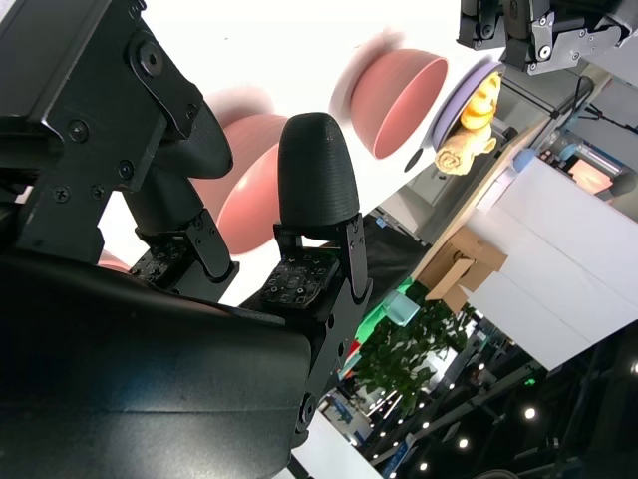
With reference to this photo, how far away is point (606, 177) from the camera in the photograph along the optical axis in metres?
2.162

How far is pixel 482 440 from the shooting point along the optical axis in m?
4.625

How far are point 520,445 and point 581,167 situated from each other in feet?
10.630

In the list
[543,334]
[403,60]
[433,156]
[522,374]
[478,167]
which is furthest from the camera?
[522,374]

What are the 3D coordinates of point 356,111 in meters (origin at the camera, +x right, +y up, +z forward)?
(0.036, 0.136, 0.409)

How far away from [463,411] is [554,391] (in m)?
1.043

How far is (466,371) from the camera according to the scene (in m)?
4.798

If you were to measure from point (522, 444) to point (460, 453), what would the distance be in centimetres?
87.7

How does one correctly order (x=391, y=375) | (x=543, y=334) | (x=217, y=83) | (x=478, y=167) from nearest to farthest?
1. (x=217, y=83)
2. (x=478, y=167)
3. (x=543, y=334)
4. (x=391, y=375)

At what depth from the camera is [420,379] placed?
3.575 meters

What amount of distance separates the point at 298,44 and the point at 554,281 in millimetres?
2088

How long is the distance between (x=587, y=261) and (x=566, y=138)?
758 mm

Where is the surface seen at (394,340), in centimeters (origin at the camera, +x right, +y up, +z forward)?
(66.0, -89.7, 358.0)

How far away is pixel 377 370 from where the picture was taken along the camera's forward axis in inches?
144.45

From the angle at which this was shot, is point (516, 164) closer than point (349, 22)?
No

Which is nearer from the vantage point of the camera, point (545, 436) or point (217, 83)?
point (217, 83)

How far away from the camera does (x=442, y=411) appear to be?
16.119 feet

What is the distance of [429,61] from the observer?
366 mm

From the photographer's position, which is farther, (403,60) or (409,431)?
(409,431)

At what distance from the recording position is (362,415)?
469.5 cm

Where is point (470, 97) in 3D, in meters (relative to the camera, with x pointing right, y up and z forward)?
(0.235, 0.229, 0.619)

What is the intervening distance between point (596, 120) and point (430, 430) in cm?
382.4

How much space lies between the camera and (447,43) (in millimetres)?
516
